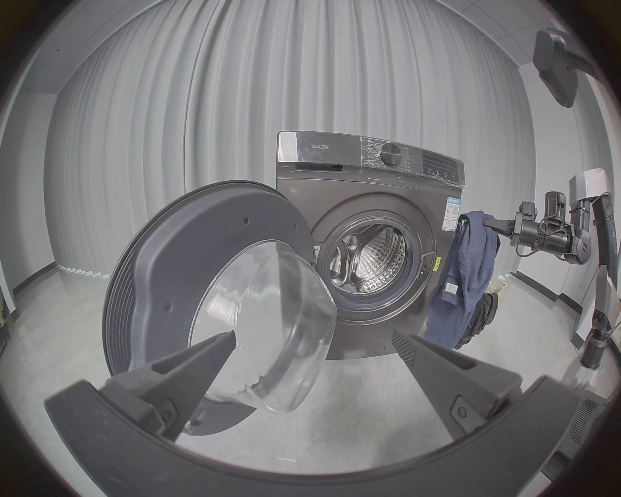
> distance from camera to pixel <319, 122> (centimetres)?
It's about 77.1 cm away.
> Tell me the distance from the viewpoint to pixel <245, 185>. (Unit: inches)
I'd estimate 8.2 in.
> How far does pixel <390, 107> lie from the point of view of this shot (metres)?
Estimated at 0.738 m.
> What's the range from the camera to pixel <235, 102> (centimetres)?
It's roughly 70.6 cm from the lens.
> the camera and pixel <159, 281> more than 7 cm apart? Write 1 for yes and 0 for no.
1
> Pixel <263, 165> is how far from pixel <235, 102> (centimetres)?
It comes to 41.3 cm.
